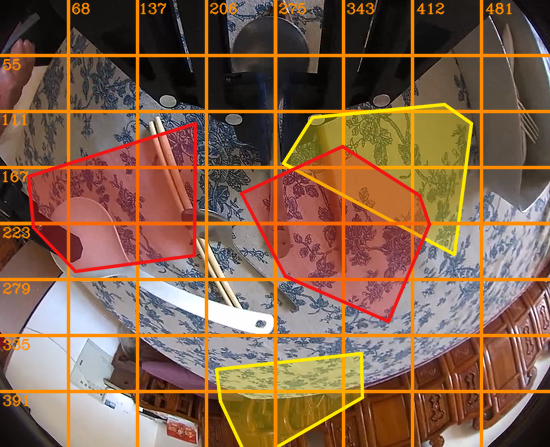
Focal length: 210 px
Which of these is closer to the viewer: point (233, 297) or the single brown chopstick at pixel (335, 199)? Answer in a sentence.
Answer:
Of point (233, 297) and the single brown chopstick at pixel (335, 199), the lower depth value goes to the single brown chopstick at pixel (335, 199).
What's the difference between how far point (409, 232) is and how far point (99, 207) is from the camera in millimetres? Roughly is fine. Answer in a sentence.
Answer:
The distance from the camera to point (409, 232) exceeds that to point (99, 207) by 45 mm.
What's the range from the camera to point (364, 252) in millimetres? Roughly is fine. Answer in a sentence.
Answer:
The estimated depth of point (364, 252) from the camera is 165 mm.
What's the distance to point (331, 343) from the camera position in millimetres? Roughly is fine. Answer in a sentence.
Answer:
The distance between the camera and point (331, 343) comes out to 243 mm.
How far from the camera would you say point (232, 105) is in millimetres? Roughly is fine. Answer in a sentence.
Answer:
From where the picture was taken, point (232, 105) is about 71 mm away.
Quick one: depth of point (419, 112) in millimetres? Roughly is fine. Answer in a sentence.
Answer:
In camera coordinates, point (419, 112) has a depth of 110 mm.
